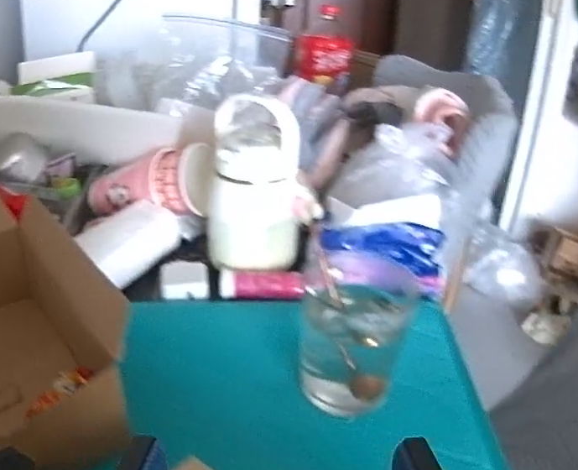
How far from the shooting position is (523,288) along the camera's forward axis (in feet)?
5.76

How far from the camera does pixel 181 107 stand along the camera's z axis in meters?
0.67

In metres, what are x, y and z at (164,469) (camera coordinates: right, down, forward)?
(-0.029, 0.054, 0.109)

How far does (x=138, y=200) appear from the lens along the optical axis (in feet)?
1.95

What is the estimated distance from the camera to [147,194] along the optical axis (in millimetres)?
586

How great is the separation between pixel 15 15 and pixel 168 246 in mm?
886

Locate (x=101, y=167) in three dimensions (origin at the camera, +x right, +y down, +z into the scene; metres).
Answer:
(-0.259, -0.100, 0.690)

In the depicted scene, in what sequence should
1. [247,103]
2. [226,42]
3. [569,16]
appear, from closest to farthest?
[247,103] < [226,42] < [569,16]

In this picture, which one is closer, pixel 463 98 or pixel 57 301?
pixel 57 301

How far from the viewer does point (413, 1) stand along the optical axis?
3.26m

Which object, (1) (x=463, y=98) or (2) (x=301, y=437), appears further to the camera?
(1) (x=463, y=98)

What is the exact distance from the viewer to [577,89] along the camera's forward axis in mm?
1680

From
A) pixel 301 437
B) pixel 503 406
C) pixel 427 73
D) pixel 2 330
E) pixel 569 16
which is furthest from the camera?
pixel 569 16

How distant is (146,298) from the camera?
525mm

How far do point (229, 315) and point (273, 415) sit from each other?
129mm

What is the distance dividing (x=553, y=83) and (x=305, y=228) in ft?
5.25

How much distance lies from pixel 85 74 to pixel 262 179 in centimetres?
39.0

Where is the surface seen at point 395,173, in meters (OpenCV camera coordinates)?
(0.118, -0.070, 0.567)

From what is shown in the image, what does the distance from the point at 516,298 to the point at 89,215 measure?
1588 millimetres

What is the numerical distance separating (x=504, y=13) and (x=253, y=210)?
184.3cm

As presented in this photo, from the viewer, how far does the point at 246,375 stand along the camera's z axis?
424mm

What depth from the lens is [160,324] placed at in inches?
18.61

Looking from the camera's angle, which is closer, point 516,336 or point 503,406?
point 503,406
